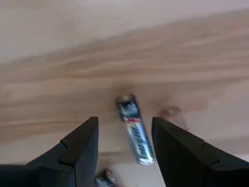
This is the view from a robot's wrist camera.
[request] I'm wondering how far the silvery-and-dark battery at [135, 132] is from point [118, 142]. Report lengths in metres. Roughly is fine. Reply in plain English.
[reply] Approximately 0.02 m.
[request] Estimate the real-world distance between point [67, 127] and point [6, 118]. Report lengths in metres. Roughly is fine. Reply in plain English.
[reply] About 0.05 m.
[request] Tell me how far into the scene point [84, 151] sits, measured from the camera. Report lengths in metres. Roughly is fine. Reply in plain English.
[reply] 0.07 m from the camera.
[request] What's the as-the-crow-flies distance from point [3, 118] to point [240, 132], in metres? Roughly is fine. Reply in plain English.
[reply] I get 0.17 m.
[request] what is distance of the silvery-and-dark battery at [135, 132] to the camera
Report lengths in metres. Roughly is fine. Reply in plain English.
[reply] Roughly 0.13 m.
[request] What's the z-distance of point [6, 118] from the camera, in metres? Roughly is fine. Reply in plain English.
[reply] Roughly 0.14 m from the viewpoint.
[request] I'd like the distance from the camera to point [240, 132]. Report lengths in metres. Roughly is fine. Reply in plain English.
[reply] Somewhere near 0.15 m.
